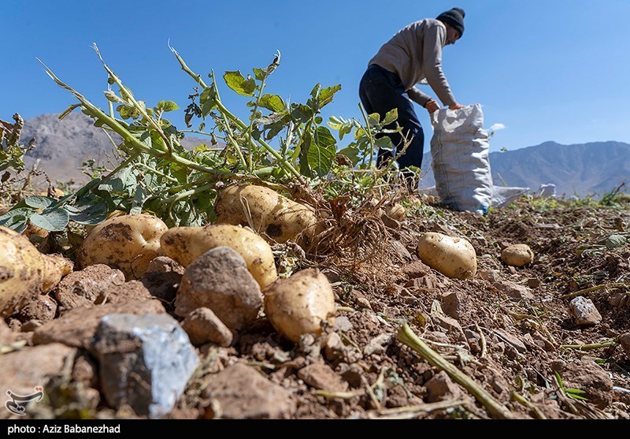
The beige jacket sits 3.52 metres from the camera.
Side to side, the width of the beige jacket is about 0.56 metres.
